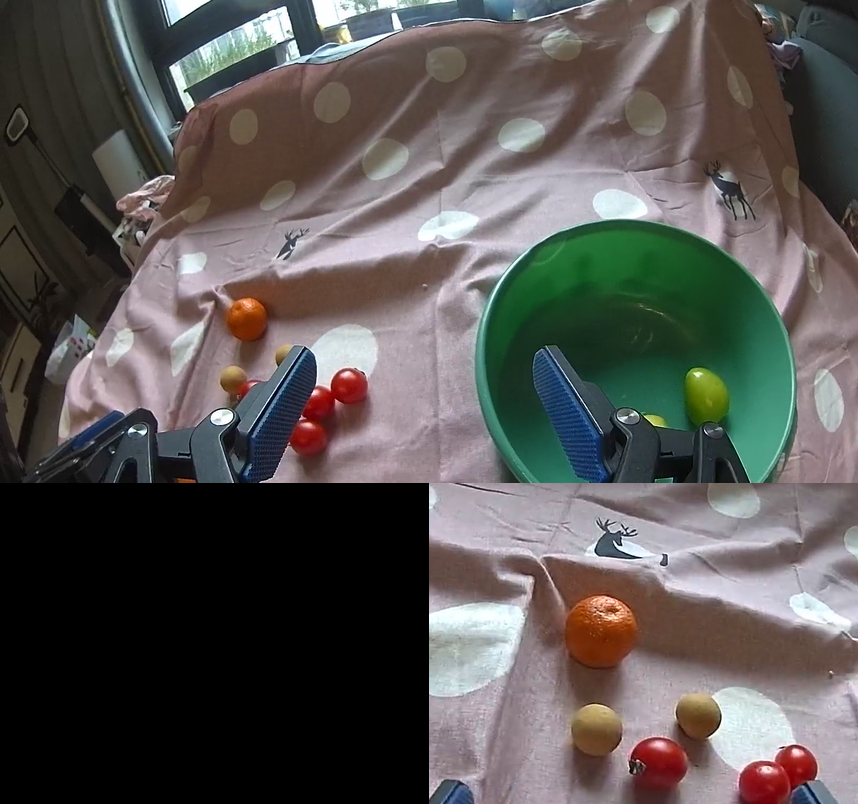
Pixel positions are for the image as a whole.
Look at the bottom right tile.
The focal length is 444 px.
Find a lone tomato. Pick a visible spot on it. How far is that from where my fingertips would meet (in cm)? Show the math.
Where the fingertips would meet: at (637, 783), depth ~ 13.1 cm
Lone tomato: at (658, 763), depth ~ 21.7 cm
Ahead = object depth - fingertip depth = 21.7 - 13.1 = 8.6 cm
Right of the fingertips ~ 1.0 cm
Down from the fingertips ~ 1.3 cm
Distance = sqrt(ahead**2 + right**2 + down**2) = sqrt(8.6**2 + 1.0**2 + 1.3**2) = 8.8 cm
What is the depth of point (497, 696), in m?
0.198
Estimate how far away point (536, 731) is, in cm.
22.9
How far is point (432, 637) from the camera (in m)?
0.218
